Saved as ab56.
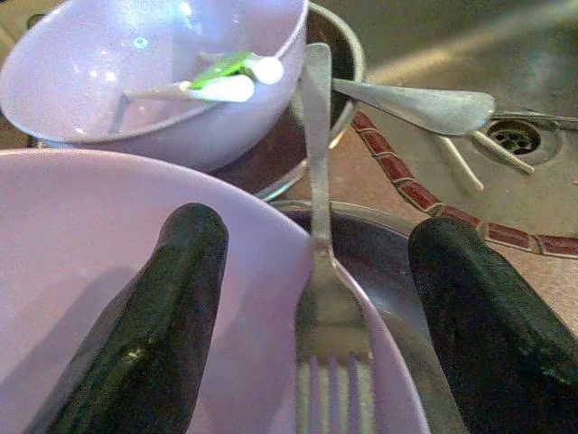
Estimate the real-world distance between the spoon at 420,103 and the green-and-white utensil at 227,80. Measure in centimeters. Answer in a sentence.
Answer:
The estimated distance from the green-and-white utensil at 227,80 to the spoon at 420,103 is 7.6 centimetres.
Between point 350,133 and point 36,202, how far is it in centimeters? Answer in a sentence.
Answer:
The distance separating point 36,202 and point 350,133 is roughly 14.9 centimetres.
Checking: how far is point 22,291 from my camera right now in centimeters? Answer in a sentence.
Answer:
Point 22,291 has a depth from the camera of 12.2 centimetres.
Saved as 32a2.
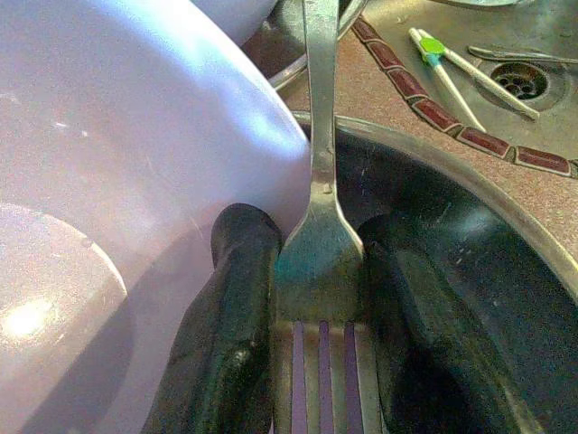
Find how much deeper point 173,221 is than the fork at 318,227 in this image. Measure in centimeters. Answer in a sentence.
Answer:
In this image, point 173,221 is behind the fork at 318,227 by roughly 2.1 centimetres.
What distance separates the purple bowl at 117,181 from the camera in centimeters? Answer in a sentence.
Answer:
The distance from the camera to the purple bowl at 117,181 comes out to 10.8 centimetres.
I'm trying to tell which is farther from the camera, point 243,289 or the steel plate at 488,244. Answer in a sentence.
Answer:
For point 243,289 versus the steel plate at 488,244, the deeper object is the steel plate at 488,244.
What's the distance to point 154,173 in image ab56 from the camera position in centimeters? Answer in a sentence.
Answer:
Measured from the camera, point 154,173 in image ab56 is 11.1 centimetres away.
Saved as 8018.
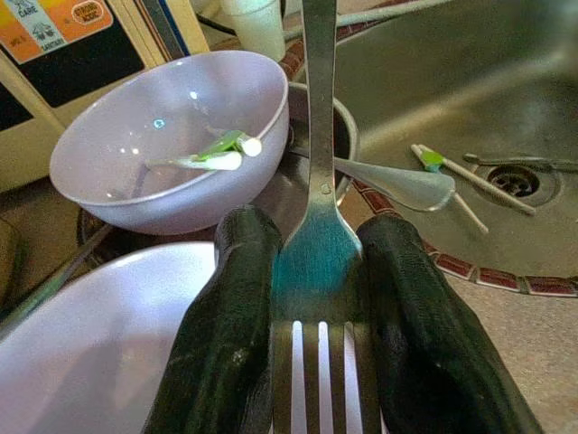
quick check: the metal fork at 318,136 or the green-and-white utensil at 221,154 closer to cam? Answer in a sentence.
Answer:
Of the metal fork at 318,136 and the green-and-white utensil at 221,154, the one in front from the camera's view is the metal fork.
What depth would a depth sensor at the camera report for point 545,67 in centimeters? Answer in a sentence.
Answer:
From the lens, point 545,67 is about 47.3 centimetres away.
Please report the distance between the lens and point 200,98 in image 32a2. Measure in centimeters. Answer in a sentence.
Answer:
Point 200,98 in image 32a2 sits 8.9 centimetres from the camera.
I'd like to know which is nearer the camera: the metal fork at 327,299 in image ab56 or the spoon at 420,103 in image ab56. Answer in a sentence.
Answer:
Between the spoon at 420,103 in image ab56 and the metal fork at 327,299 in image ab56, the nearer to the camera turns out to be the metal fork.
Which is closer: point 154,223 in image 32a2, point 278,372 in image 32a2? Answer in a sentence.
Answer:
Checking point 154,223 in image 32a2 against point 278,372 in image 32a2, the one with less depth is point 278,372 in image 32a2.
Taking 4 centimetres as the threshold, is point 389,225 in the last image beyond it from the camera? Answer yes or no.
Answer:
Yes
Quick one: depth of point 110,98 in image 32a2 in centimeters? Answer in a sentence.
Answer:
Point 110,98 in image 32a2 sits 9.4 centimetres from the camera.
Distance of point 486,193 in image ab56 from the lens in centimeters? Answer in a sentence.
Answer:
Point 486,193 in image ab56 lies at roughly 35.2 centimetres from the camera.
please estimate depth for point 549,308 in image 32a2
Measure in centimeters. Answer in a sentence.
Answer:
The range from the camera to point 549,308 in image 32a2 is 9.8 centimetres.
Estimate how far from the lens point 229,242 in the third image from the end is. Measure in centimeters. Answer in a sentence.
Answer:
The image puts point 229,242 in the third image from the end at a depth of 11.7 centimetres.
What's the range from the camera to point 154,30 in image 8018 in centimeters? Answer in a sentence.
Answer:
The camera sees point 154,30 in image 8018 at a depth of 24.8 centimetres.
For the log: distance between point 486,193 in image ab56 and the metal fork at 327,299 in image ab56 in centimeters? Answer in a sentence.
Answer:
The metal fork at 327,299 in image ab56 lies at a distance from point 486,193 in image ab56 of about 30.5 centimetres.
